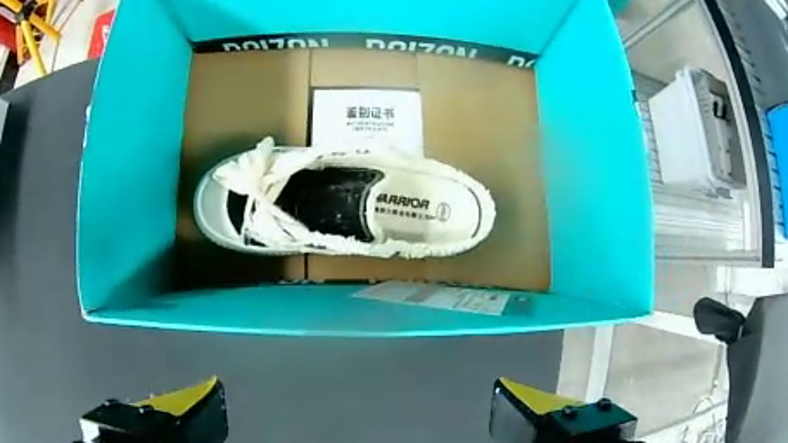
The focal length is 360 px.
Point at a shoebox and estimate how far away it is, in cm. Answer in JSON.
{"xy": [211, 68], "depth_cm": 33.9}
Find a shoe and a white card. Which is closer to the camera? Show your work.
Shoe: pixel (273, 201), depth ≈ 27.2 cm
White card: pixel (365, 116), depth ≈ 34.7 cm
Compare the depths: 27.2 < 34.7
Closer to the camera: shoe
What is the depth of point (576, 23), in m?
0.245
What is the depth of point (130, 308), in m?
0.226
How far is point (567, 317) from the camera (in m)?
0.208
